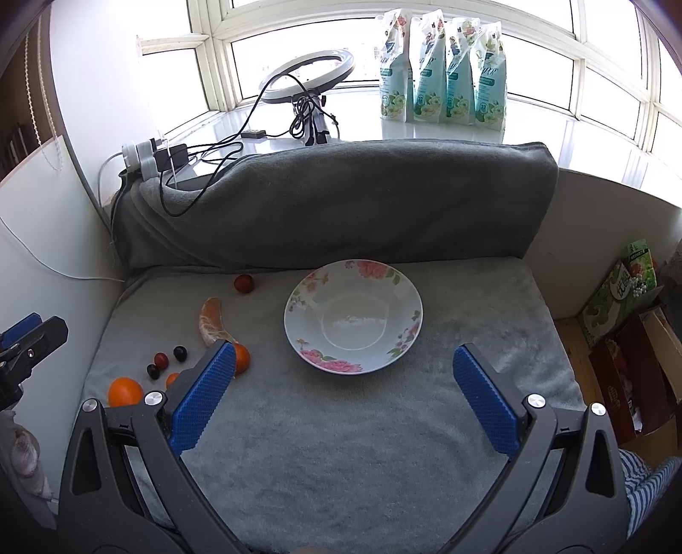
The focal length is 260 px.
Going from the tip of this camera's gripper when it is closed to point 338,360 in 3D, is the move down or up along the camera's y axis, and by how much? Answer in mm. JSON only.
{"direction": "down", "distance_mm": 71}

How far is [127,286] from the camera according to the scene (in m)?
0.439

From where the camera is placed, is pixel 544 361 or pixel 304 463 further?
pixel 544 361

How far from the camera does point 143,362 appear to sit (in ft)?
1.066

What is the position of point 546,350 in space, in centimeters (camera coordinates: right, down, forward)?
(28.4, 11.4, 27.1)

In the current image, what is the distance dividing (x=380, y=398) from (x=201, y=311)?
290 millimetres

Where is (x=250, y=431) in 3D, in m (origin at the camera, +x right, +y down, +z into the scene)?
(-0.109, 0.192, 0.255)

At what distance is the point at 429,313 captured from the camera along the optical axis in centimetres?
35.0

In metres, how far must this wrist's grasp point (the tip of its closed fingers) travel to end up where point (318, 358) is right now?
0.184

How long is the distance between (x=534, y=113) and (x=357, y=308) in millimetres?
879

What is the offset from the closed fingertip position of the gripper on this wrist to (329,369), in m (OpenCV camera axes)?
(-0.015, 0.076, 0.150)

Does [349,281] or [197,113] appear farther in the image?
[197,113]

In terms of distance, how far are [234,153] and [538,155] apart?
47.0 cm

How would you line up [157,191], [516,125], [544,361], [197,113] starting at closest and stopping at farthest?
[544,361], [157,191], [516,125], [197,113]

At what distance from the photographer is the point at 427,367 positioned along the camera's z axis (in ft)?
0.969

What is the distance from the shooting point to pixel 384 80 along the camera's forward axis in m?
0.378

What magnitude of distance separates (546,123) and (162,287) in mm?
1078

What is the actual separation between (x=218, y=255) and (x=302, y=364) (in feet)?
0.820

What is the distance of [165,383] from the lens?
302 mm

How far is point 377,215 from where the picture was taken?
361 mm

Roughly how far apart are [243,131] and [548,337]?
0.652 m

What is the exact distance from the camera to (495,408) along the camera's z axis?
6.8 centimetres

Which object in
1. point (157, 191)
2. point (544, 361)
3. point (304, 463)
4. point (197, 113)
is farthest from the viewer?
point (197, 113)

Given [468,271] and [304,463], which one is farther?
[468,271]

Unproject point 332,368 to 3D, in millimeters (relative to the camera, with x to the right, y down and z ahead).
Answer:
(-12, 113, 282)

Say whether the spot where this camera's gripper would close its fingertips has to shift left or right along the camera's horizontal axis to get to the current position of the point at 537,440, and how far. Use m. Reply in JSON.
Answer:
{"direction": "right", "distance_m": 0.052}

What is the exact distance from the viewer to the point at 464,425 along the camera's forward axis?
0.232m
